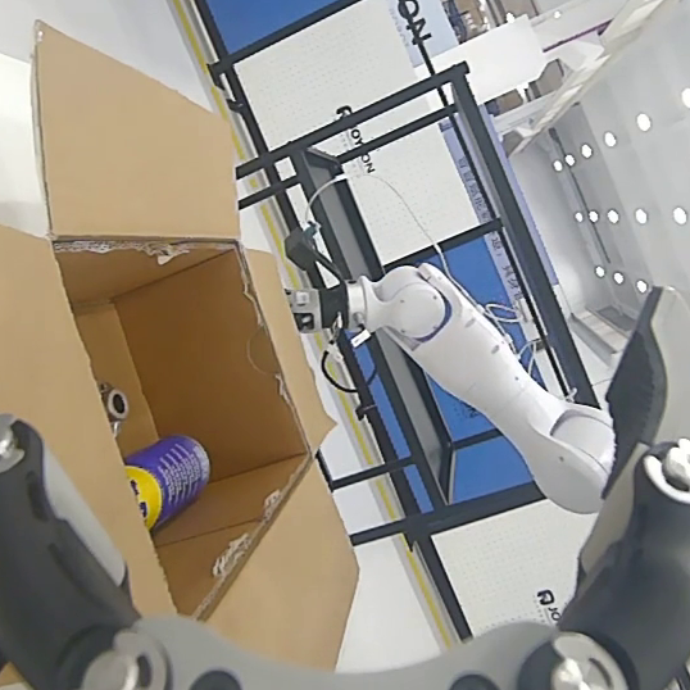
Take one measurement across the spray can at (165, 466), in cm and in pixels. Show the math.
True size ≈ 6.1 cm
Edges: (154, 444), (185, 506)
Size in pixels = √((185 - 154)² + (506 - 444)²) = 69 px
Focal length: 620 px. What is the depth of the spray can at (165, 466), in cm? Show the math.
Distance = focal length · true size / size in pixels = 620 · 6.1 / 69 = 54.8 cm
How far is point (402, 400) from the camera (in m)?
1.20
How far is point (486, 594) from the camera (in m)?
3.34
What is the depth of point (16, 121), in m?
0.61
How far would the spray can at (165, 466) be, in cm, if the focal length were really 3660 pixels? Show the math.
Distance = focal length · true size / size in pixels = 3660 · 6.1 / 69 = 323.6 cm
